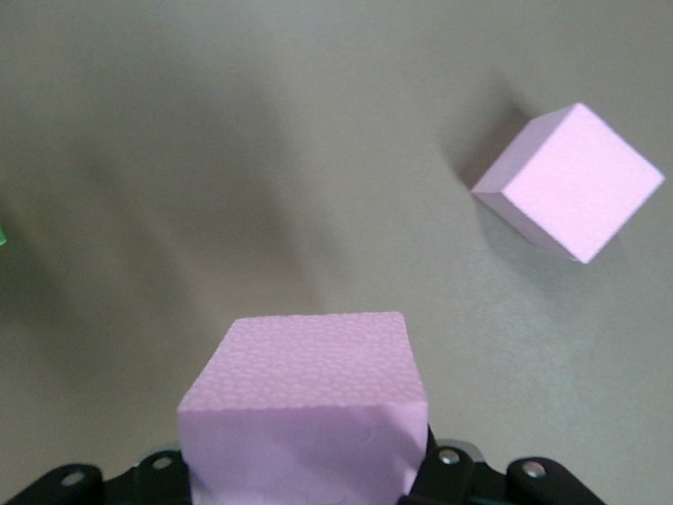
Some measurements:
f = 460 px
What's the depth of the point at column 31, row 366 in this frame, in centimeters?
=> approx. 33.1cm
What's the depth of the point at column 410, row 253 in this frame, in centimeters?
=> approx. 30.2cm
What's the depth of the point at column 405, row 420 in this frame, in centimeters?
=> approx. 10.5cm
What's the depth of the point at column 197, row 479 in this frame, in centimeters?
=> approx. 11.7cm
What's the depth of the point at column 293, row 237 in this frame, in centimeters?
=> approx. 30.4cm
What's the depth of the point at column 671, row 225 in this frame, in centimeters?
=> approx. 28.9cm
